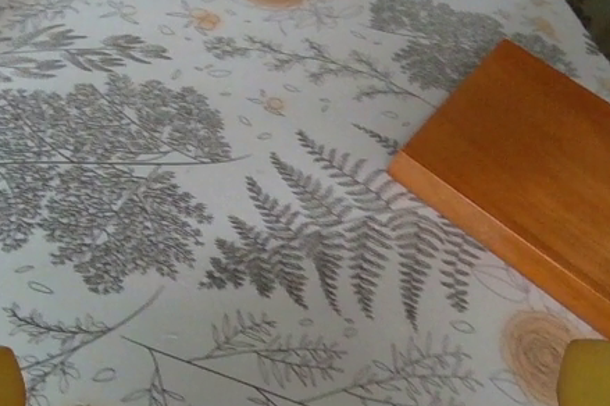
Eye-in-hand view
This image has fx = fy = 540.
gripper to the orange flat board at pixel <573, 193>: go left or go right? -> Right.
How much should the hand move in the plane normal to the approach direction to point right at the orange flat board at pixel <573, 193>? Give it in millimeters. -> 130 mm right; 43 mm down.
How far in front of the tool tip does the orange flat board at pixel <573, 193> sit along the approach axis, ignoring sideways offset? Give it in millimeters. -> 144 mm.
